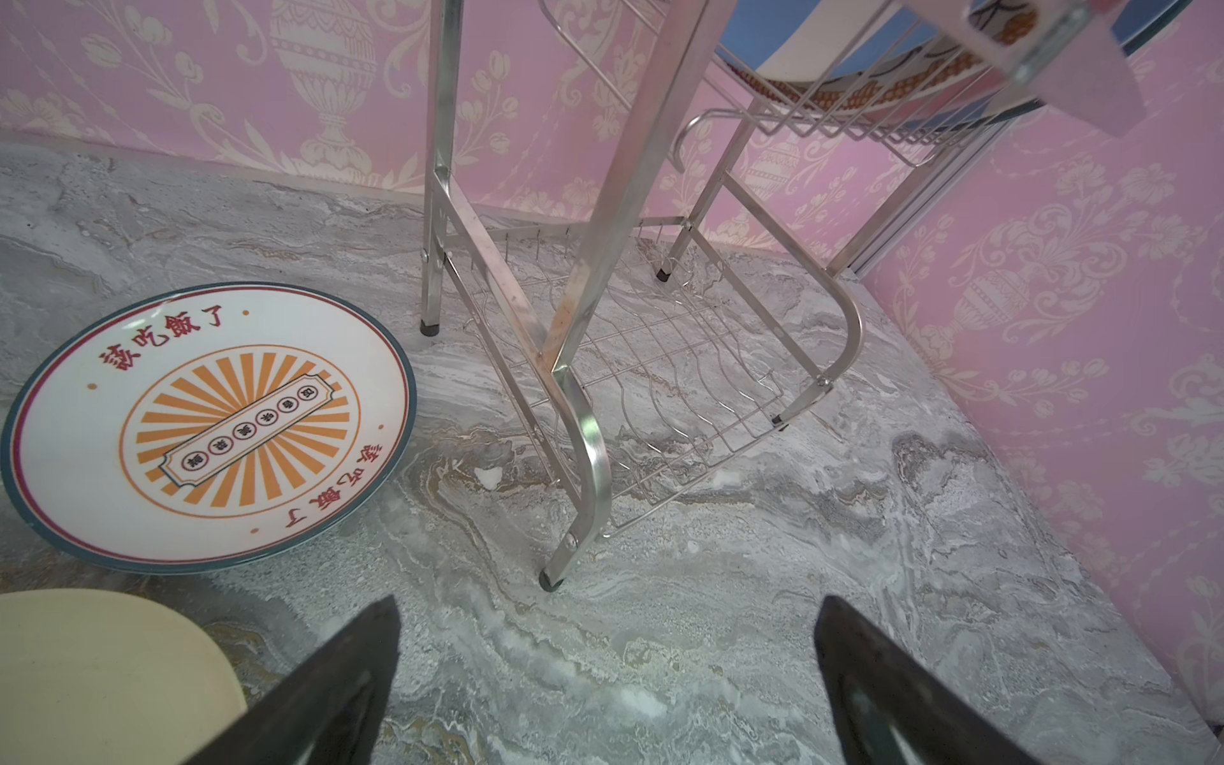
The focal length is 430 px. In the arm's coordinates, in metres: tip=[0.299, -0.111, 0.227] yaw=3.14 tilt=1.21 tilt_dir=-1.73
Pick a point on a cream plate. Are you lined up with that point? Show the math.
Cream plate: pixel (99, 663)
Spot straight below the gripper: (468, 710)
Error right in the picture ≈ -0.177 m
Error up in the picture ≈ 0.013 m
Picture right, in the arm's axes = (cos(yaw), sin(yaw)) = (cos(3.14), sin(3.14)) = (-1.000, 0.002)
Picture up, in the arm's axes = (-sin(yaw), cos(yaw)) = (-0.002, -1.000)
Move = error right * picture right + error up * picture up = -0.177 * (-1.000, 0.002) + 0.013 * (-0.002, -1.000) = (0.177, -0.013) m
Target = tip + move = (0.299, -0.111) + (0.177, -0.013) = (0.476, -0.124) m
Distance to move = sqrt(0.177^2 + (-0.013)^2) = 0.177 m
Lined up (within 0.02 m)? 0.177 >= 0.02, so no
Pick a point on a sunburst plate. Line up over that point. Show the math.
Sunburst plate: pixel (198, 424)
Spot straight below the gripper: (468, 710)
Error right in the picture ≈ -0.198 m
Error up in the picture ≈ 0.133 m
Picture right, in the arm's axes = (cos(yaw), sin(yaw)) = (cos(3.14), sin(3.14)) = (-1.000, 0.002)
Picture up, in the arm's axes = (-sin(yaw), cos(yaw)) = (-0.002, -1.000)
Move = error right * picture right + error up * picture up = -0.198 * (-1.000, 0.002) + 0.133 * (-0.002, -1.000) = (0.198, -0.133) m
Target = tip + move = (0.299, -0.111) + (0.198, -0.133) = (0.497, -0.244) m
Distance to move = sqrt(0.198^2 + (-0.133)^2) = 0.239 m
Lined up to begin with (within 0.02 m)? 0.239 >= 0.02, so no
